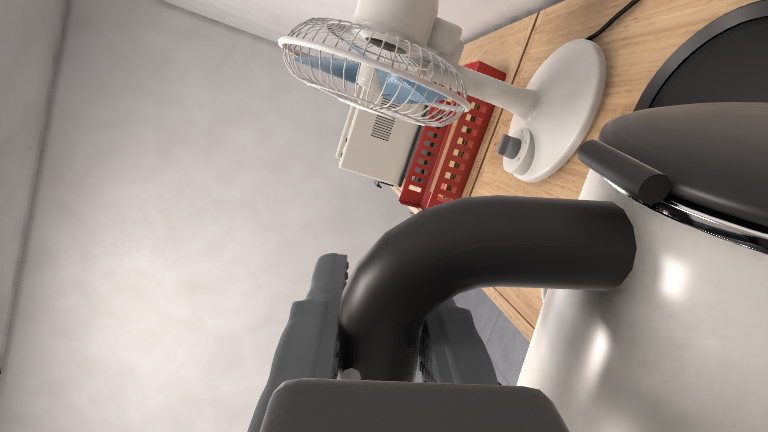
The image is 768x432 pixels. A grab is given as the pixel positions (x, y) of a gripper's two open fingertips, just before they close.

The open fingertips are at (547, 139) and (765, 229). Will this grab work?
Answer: Yes

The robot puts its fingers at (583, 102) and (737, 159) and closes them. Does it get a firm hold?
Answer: No

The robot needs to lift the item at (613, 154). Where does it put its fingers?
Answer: [[571, 137], [708, 212]]

